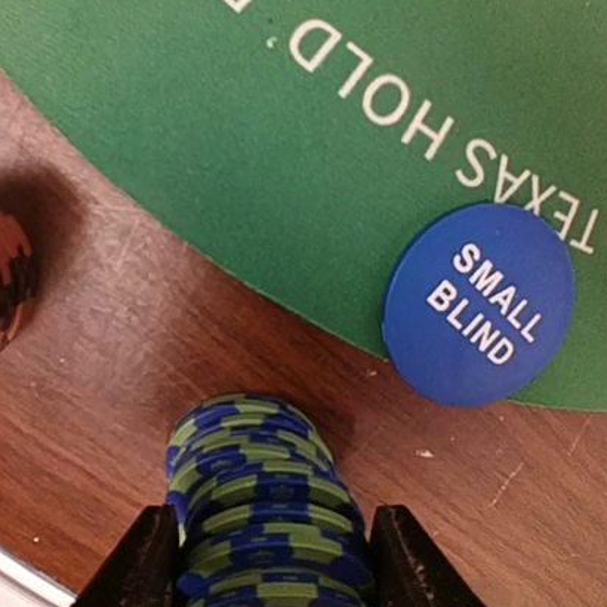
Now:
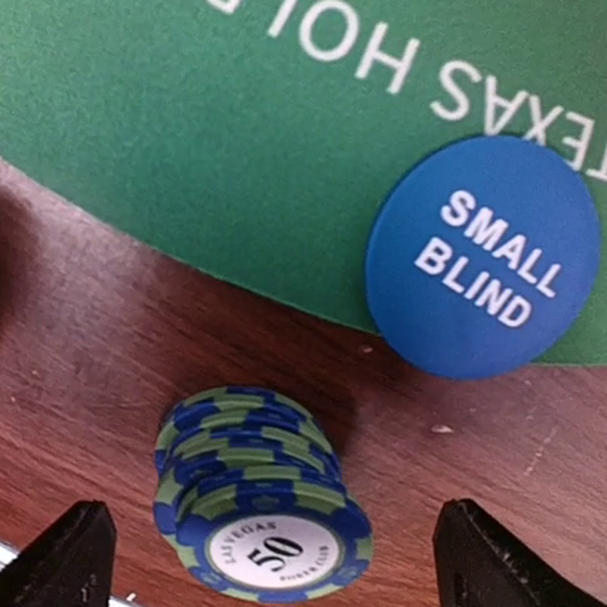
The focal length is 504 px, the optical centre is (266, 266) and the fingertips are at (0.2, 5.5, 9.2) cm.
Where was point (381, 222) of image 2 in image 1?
[404, 262]
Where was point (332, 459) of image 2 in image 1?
[332, 466]
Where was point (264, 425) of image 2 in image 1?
[279, 428]
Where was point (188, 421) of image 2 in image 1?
[209, 419]
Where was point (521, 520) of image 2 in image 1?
[481, 551]
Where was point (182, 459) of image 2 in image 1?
[204, 451]
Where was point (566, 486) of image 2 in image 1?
[524, 522]
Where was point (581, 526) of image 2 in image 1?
[533, 564]
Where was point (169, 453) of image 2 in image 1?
[186, 448]
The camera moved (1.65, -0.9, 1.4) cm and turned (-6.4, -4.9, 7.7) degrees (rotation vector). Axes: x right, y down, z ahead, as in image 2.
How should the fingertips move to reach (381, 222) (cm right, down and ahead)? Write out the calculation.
Same point in image 1: (404, 262)
Lens distortion: small
Without the rotation = (404, 262) rotated by (6.4, 4.9, -7.7) degrees = (447, 182)
Shift in x = 447 - 381 = 66 px
Pixels from centre = 447 - 266 = 181 px
Depth = (focal length * move right - pixels from centre * move ahead) / shift = (504 * 1.65 - 181 * 1.4) / 66 = (831.6 - 253.4) / 66 = 578.2 / 66 = 8.8 cm
Right of the camera = (x - centre x) * depth / focal length = (381 - 266) * 8.8 / 504 = 2.0 cm
Down from the camera = (y - centre y) * depth / focal length = (222 - 266) * 8.8 / 504 = -0.8 cm
Offset = (right, down, depth) - fingertips = (2.0, -0.8, 8.8) - (0.2, 5.5, 9.2) = (1.8, -6.3, -0.4) cm
If I closed now, would that point be between the fingertips? no
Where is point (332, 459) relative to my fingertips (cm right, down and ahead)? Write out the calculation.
Same point in image 1: (332, 466)
Lens distortion: noticeable, but triangulation still works here
Without the rotation = (332, 466) rotated by (6.4, 4.9, -7.7) degrees = (395, 393)
Shift in y = 393 - 459 = -66 px
Pixels from centre = 393 - 266 = 127 px
Depth = (focal length * move down - pixels from centre * move ahead) / shift = (504 * (-0.9) - 127 * 1.4) / (-66) = (-453.6 - 177.8) / (-66) = -631.4 / (-66) = 9.6 cm
Right of the camera ~ 1.3 cm
Down from the camera ~ 3.9 cm
Offset = (right, down, depth) - fingertips = (1.3, 3.9, 9.6) - (0.2, 5.5, 9.2) = (1.1, -1.6, 0.4) cm
If I closed now, would that point be between the fingertips? maybe
